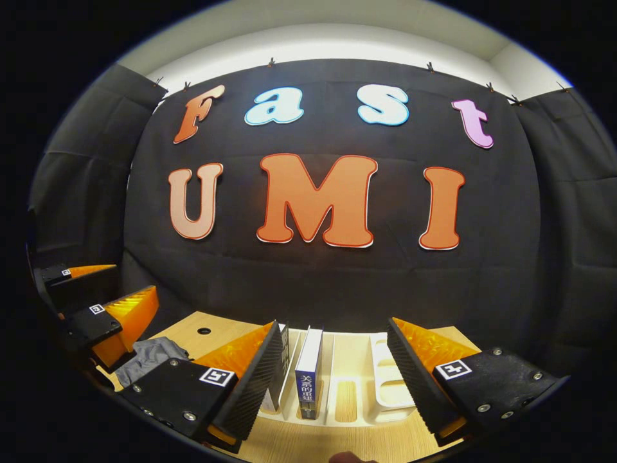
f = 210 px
In the depth comparison of point (334, 380) and point (240, 303), the closer one is point (334, 380).
In this image, the depth of point (221, 212) is roughly 66 cm.
Point (499, 210) lies at roughly 50 cm from the camera.
A straight line from point (240, 303) to point (304, 208) would be 47 cm long.
A string stretched from point (257, 200) to point (407, 98) would measure 67 cm.
